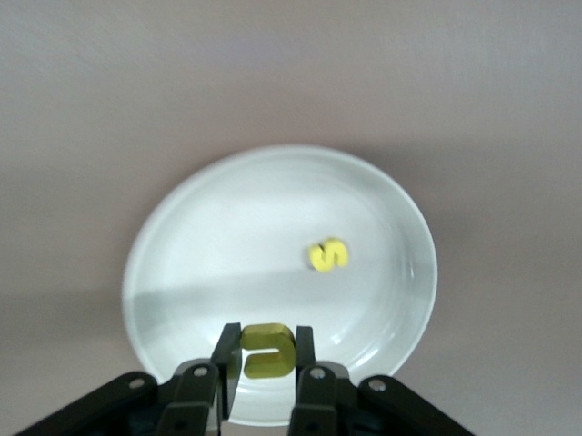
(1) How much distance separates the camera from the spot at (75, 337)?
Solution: 23.3 cm.
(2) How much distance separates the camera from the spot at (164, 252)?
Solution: 21.2 cm.
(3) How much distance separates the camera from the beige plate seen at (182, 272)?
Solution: 22.2 cm.
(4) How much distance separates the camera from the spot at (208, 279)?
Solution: 22.9 cm.
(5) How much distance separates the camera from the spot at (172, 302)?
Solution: 22.6 cm.
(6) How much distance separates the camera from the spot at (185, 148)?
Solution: 20.8 cm.
